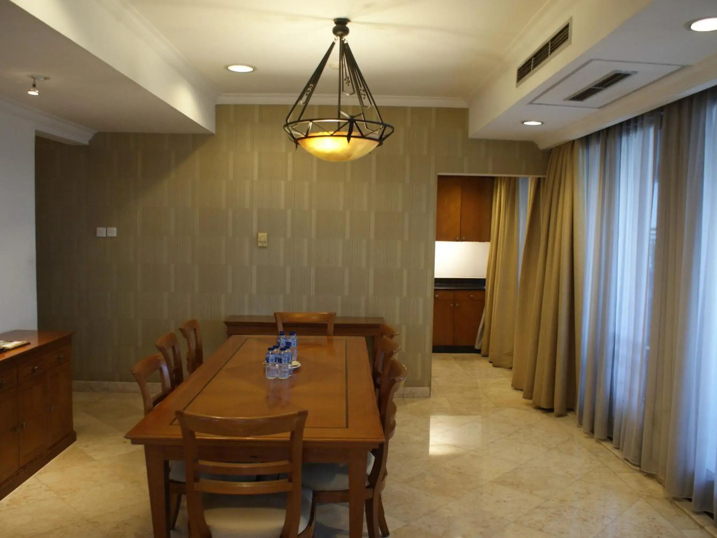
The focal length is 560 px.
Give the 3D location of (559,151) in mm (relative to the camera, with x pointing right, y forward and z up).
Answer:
(1818, 5072, 1063)

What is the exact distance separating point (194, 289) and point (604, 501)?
12.7 ft

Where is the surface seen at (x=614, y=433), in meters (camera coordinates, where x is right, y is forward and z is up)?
(1.93, 4.21, -1.24)

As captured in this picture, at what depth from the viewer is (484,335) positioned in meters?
7.16

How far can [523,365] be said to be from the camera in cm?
582

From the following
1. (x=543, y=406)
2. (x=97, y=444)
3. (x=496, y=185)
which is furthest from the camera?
(x=496, y=185)

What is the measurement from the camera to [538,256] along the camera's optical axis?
589 centimetres

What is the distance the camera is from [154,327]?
5469 millimetres

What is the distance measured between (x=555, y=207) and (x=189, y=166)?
3.42 metres

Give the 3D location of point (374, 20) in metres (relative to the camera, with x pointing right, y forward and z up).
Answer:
(0.10, 3.30, 1.45)

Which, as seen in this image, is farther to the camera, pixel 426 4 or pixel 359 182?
pixel 359 182

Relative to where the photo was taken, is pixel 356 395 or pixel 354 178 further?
pixel 354 178

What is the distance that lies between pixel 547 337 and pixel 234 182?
3.22 metres

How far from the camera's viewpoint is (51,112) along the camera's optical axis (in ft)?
14.3

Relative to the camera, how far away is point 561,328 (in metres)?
4.89

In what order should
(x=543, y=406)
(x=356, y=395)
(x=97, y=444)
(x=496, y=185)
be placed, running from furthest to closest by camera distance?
(x=496, y=185) → (x=543, y=406) → (x=97, y=444) → (x=356, y=395)

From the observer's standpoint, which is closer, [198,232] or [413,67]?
[413,67]

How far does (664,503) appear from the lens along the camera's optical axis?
341cm

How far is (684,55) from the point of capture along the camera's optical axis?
266 centimetres

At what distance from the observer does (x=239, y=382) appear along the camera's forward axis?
3.09 meters

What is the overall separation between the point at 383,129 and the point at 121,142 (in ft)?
10.9

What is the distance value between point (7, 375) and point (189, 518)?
1.95 metres

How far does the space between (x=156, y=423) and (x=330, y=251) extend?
313 cm
